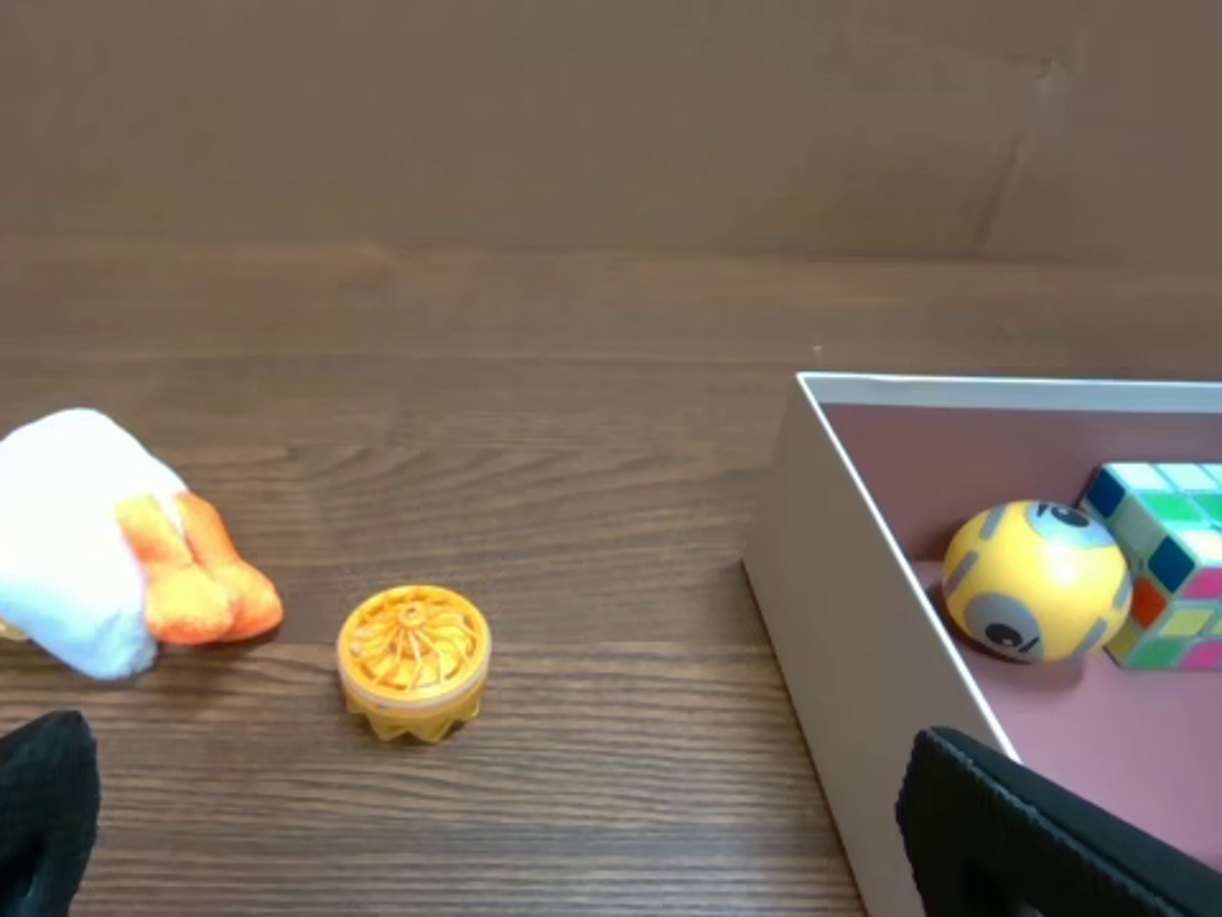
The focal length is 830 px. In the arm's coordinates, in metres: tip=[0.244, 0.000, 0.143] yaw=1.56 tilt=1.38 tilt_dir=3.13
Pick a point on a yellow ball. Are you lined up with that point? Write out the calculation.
Yellow ball: pixel (1037, 569)
Spot straight below the gripper: below the image
Offset right in the image ≈ 0.184 m
Offset up in the image ≈ 0.146 m
Image right, in the arm's axes = (cos(yaw), sin(yaw)) = (cos(1.56), sin(1.56)) = (0.011, 1.000)
Image up, in the arm's axes = (-sin(yaw), cos(yaw)) = (-1.000, 0.011)
Move = offset right × image right + offset up × image up = 0.184 × (0.011, 1.000) + 0.146 × (-1.000, 0.011) = (-0.144, 0.186) m
New position = tip + move = (0.244, 0.000) + (-0.144, 0.186) = (0.100, 0.186) m
Distance to move = √((-0.144)² + 0.186²) = 0.235 m
Lined up (within 0.02 m)? 0.235 ≥ 0.02, so no
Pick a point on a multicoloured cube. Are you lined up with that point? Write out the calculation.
Multicoloured cube: pixel (1218, 543)
Spot straight below the gripper: below the image
Offset right in the image ≈ 0.251 m
Offset up in the image ≈ 0.156 m
Image right, in the arm's axes = (cos(yaw), sin(yaw)) = (cos(1.56), sin(1.56)) = (0.011, 1.000)
Image up, in the arm's axes = (-sin(yaw), cos(yaw)) = (-1.000, 0.011)
Move = offset right × image right + offset up × image up = 0.251 × (0.011, 1.000) + 0.156 × (-1.000, 0.011) = (-0.153, 0.253) m
New position = tip + move = (0.244, 0.000) + (-0.153, 0.253) = (0.091, 0.253) m
Distance to move = √((-0.153)² + 0.253²) = 0.296 m
Lined up (within 0.02 m)? 0.296 ≥ 0.02, so no
